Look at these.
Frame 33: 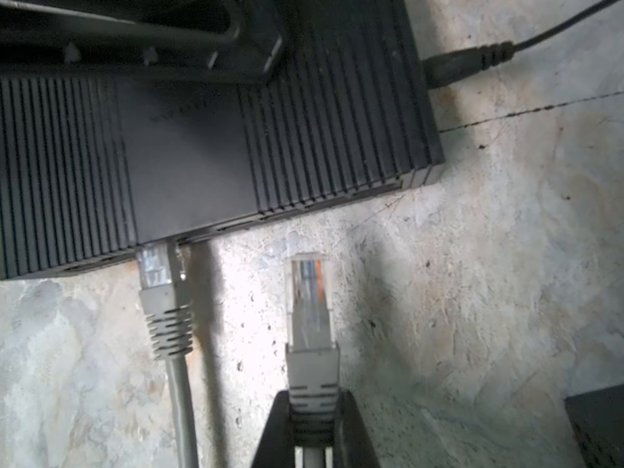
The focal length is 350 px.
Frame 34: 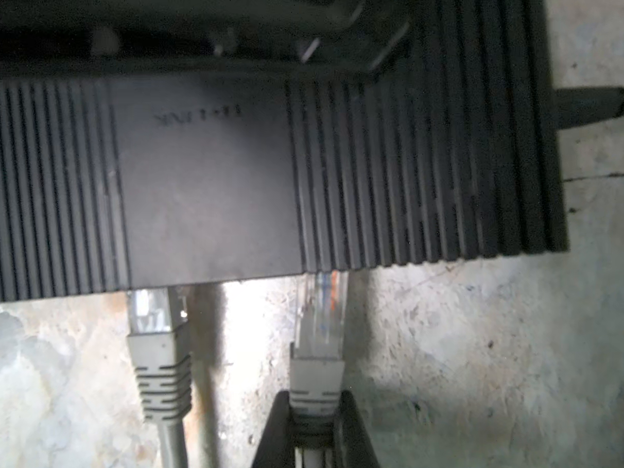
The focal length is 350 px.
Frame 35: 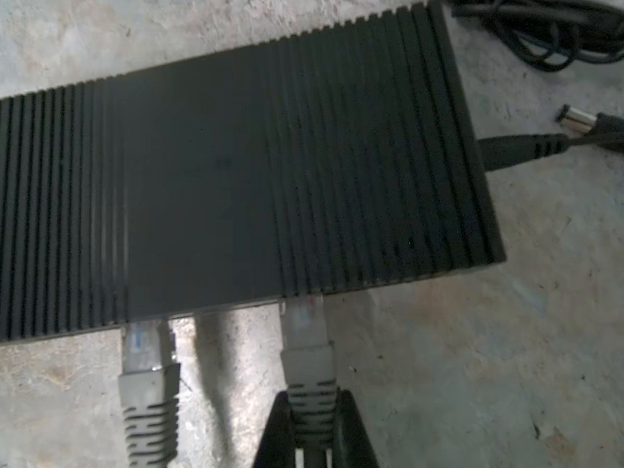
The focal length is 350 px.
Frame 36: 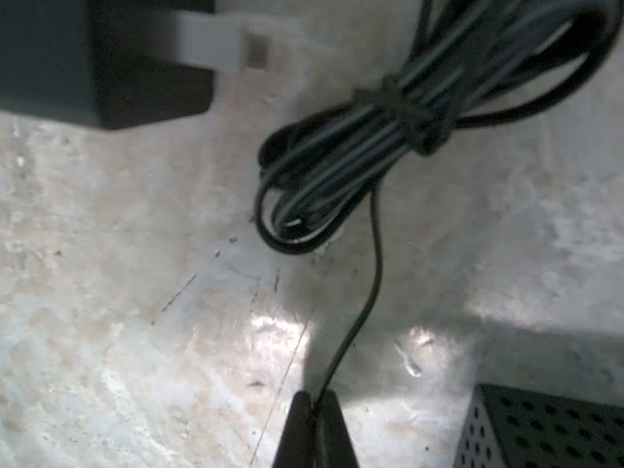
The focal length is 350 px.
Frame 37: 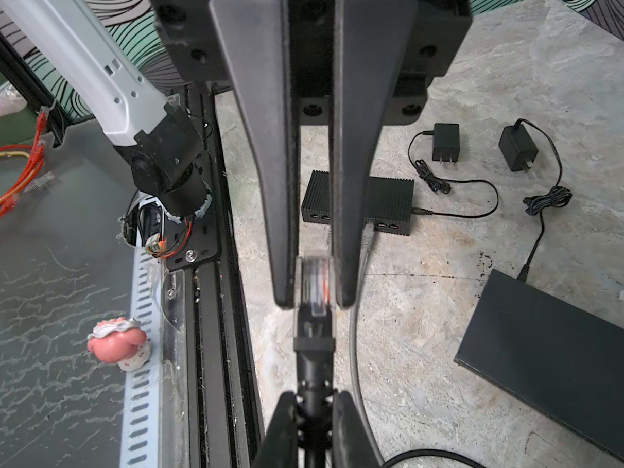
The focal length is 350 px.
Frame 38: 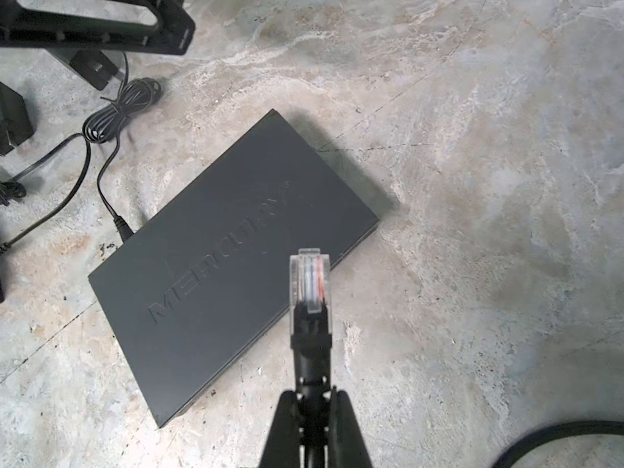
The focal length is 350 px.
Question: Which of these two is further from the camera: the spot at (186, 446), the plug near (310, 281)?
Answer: The spot at (186, 446)

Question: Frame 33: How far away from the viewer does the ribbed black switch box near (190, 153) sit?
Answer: Approx. 105 mm

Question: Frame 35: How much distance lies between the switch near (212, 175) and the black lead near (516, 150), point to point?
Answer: Approx. 90 mm

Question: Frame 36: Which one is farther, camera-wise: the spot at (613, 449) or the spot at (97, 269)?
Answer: The spot at (97, 269)

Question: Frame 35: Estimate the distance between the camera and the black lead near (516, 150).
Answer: Approx. 104 mm

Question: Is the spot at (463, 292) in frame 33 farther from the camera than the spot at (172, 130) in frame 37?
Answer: Nope

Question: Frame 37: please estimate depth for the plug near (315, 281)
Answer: Approx. 98 mm

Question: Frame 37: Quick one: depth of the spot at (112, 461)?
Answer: Approx. 356 mm

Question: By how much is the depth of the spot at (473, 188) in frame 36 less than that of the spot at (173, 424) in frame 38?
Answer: 141 mm

